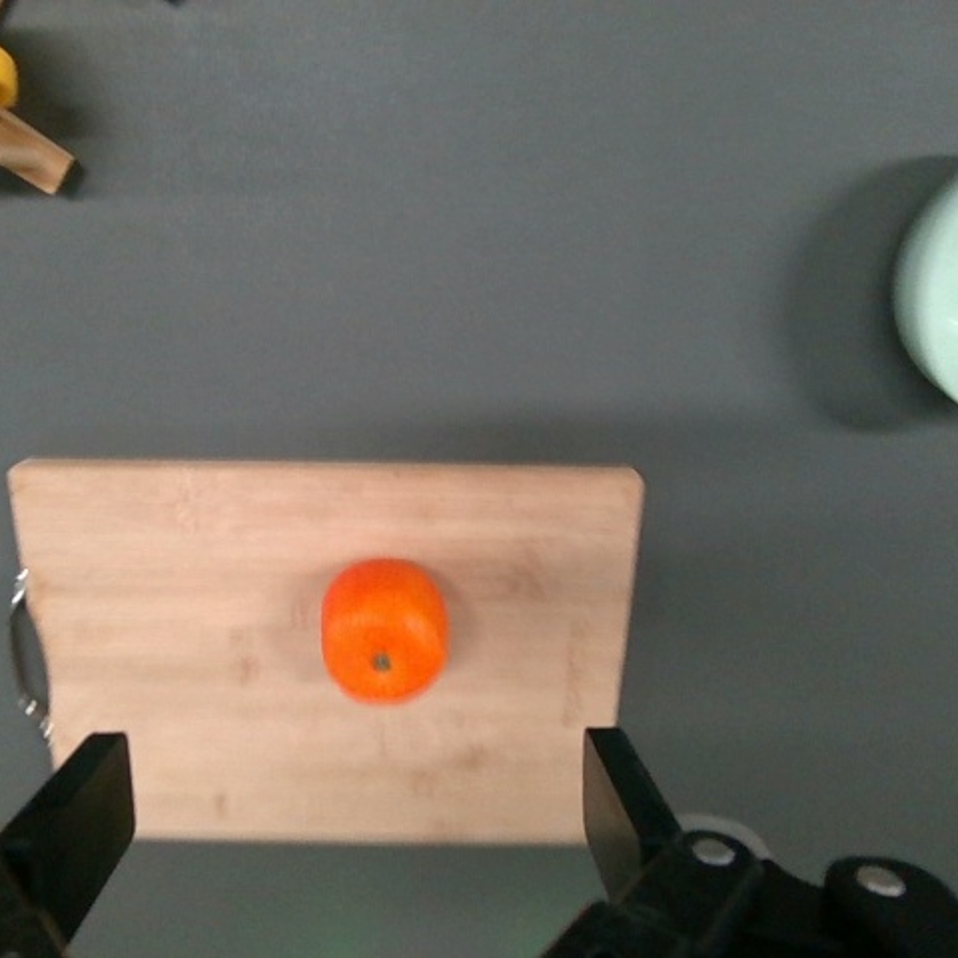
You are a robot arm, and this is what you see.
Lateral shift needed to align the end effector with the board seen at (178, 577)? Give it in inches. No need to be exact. left: 5 inches
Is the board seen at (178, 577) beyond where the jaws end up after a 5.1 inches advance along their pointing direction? yes
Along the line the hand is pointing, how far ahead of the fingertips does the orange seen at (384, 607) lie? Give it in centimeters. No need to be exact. about 21 centimeters
